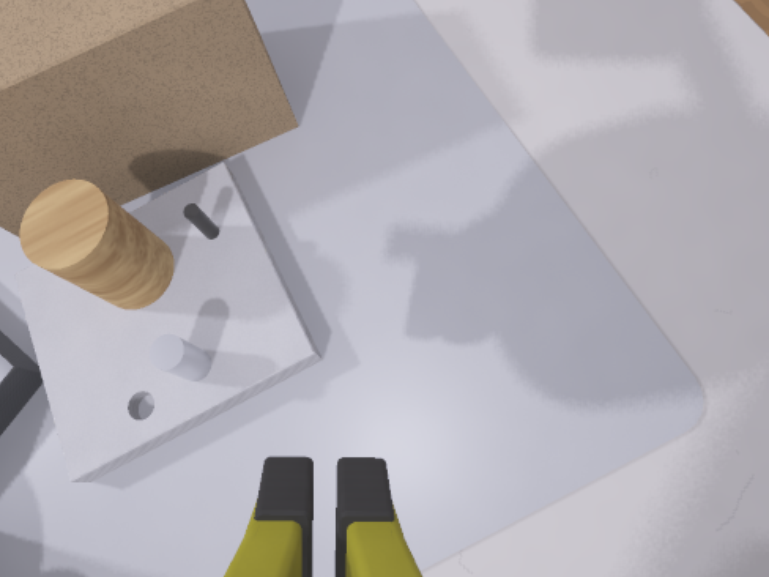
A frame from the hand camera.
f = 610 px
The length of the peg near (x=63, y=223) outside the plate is 0.043 m.
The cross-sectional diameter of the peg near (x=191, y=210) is 0.005 m.
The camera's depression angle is 71 deg.
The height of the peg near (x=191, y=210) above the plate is 0.018 m.
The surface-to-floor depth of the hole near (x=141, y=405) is 0.007 m.
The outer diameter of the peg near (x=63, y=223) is 0.028 m.
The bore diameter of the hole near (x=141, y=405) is 0.009 m.
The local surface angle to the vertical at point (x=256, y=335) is 90 deg.
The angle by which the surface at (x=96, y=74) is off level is 90 deg.
